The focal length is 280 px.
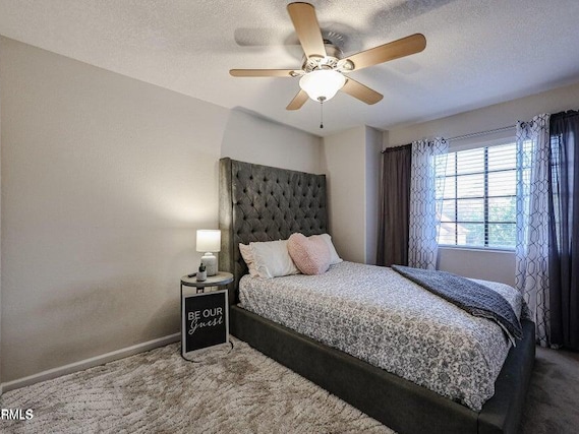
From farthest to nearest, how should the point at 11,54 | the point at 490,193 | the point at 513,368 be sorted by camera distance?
the point at 490,193
the point at 11,54
the point at 513,368

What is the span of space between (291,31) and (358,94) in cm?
69

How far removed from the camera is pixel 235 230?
2852 mm

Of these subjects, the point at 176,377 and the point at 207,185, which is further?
the point at 207,185

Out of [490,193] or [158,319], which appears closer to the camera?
[158,319]

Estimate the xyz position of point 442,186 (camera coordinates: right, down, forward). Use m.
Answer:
(1.79, -0.36, 3.32)

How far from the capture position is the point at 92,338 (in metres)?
2.18

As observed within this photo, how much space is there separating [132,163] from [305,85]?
5.24 feet

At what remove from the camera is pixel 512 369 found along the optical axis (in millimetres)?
1519

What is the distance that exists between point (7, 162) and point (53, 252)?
665 mm

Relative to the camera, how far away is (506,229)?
9.71ft

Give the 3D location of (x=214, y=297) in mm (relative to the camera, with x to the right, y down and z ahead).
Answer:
(-670, 715, 2487)

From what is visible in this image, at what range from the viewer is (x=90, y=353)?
2167 millimetres

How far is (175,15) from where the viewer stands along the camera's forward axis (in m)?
1.68

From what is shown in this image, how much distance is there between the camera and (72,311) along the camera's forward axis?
2.10 meters

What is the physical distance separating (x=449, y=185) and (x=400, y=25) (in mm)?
2135

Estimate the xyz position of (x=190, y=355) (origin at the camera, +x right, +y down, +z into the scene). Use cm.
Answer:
(-83, 116, 234)

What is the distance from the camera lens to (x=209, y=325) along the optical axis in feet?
8.00

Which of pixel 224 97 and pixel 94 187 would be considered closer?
pixel 94 187

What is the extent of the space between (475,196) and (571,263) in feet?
3.28

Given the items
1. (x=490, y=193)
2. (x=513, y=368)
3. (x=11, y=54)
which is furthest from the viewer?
(x=490, y=193)

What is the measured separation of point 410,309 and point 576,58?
2.32m

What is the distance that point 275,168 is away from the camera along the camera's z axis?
329cm
